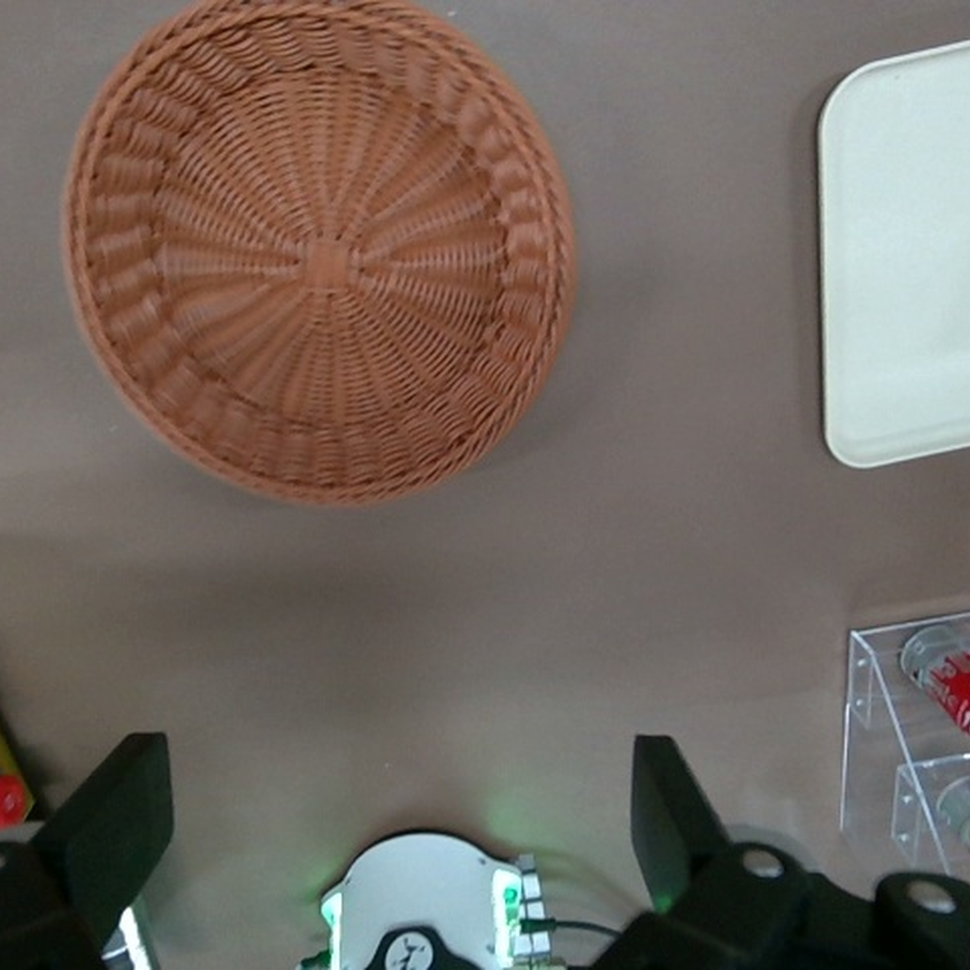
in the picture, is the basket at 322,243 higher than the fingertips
yes
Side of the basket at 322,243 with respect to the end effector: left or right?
left
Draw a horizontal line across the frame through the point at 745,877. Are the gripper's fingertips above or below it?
above
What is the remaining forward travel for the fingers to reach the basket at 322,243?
0.350 m
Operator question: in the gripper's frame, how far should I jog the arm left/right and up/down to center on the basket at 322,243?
left 0.075 m, up 0.152 m
